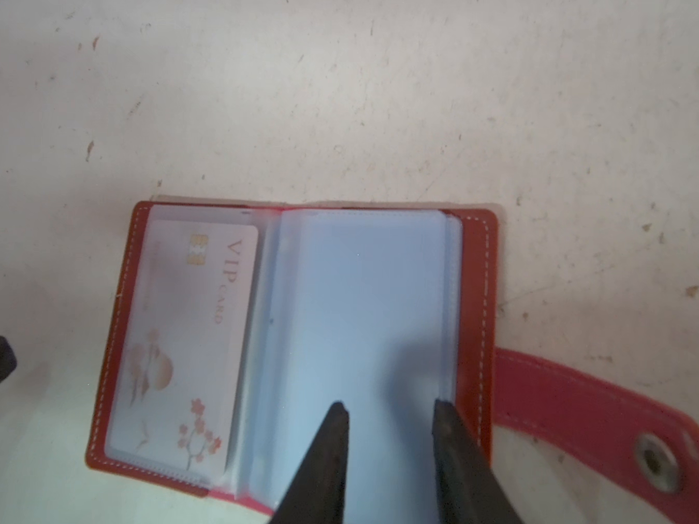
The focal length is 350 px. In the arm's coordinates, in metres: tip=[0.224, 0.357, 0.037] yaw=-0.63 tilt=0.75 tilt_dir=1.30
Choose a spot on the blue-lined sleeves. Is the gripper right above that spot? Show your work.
Blue-lined sleeves: pixel (367, 301)
Going straight down, the gripper lands at: (398, 405)
Offset right in the picture ≈ -0.010 m
Offset up in the picture ≈ 0.030 m
Picture right, in the arm's axes = (cos(yaw), sin(yaw)) = (cos(-0.63), sin(-0.63)) = (0.808, -0.589)
Picture up, in the arm's axes = (-sin(yaw), cos(yaw)) = (0.589, 0.808)
Move = offset right × picture right + offset up × picture up = -0.010 × (0.808, -0.589) + 0.030 × (0.589, 0.808) = (0.010, 0.030) m
Goal = tip + move = (0.224, 0.357) + (0.010, 0.030) = (0.234, 0.387) m
Distance to move = √(0.010² + 0.030²) = 0.032 m
Lined up (within 0.02 m)? 0.032 ≥ 0.02, so no
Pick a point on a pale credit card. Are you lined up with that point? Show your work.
Pale credit card: pixel (184, 338)
Going straight down, the gripper lands at: (398, 405)
Offset right in the picture ≈ -0.087 m
Offset up in the picture ≈ 0.017 m
Picture right, in the arm's axes = (cos(yaw), sin(yaw)) = (cos(-0.63), sin(-0.63)) = (0.808, -0.589)
Picture up, in the arm's axes = (-sin(yaw), cos(yaw)) = (0.589, 0.808)
Move = offset right × picture right + offset up × picture up = -0.087 × (0.808, -0.589) + 0.017 × (0.589, 0.808) = (-0.060, 0.065) m
Goal = tip + move = (0.224, 0.357) + (-0.060, 0.065) = (0.164, 0.422) m
Distance to move = √((-0.060)² + 0.065²) = 0.088 m
Lined up (within 0.02 m)? 0.088 ≥ 0.02, so no
